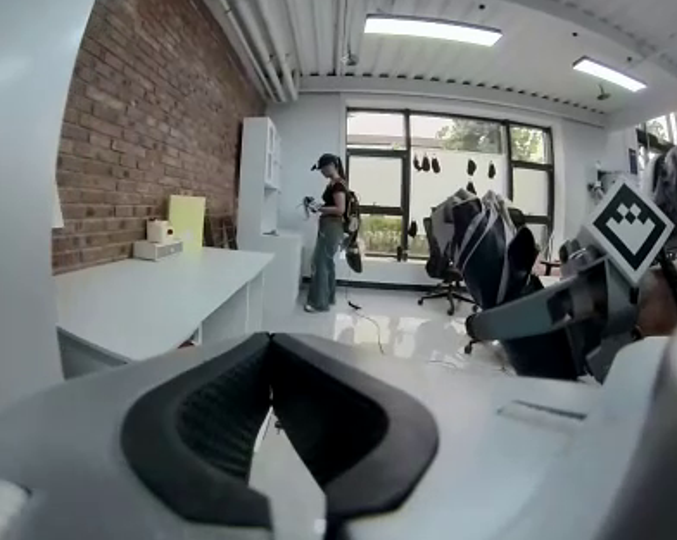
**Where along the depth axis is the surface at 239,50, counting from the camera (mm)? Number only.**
1702

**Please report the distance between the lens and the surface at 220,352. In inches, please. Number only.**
3.6

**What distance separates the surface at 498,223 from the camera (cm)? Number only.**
24.6

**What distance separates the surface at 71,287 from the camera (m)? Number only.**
0.516

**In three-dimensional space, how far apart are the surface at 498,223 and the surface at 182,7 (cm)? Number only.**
180.9

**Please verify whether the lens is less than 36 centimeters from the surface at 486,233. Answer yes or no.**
yes

